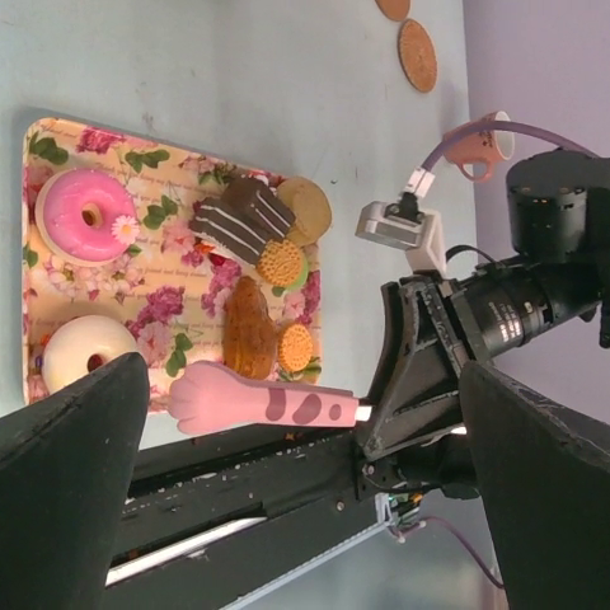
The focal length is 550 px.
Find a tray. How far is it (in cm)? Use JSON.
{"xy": [163, 289], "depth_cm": 44.7}
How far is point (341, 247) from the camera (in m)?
0.630
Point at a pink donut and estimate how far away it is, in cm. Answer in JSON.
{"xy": [84, 200], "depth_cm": 37.2}
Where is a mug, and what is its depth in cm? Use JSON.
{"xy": [484, 149], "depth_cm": 77.1}
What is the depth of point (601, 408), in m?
0.819
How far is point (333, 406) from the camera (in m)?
0.365
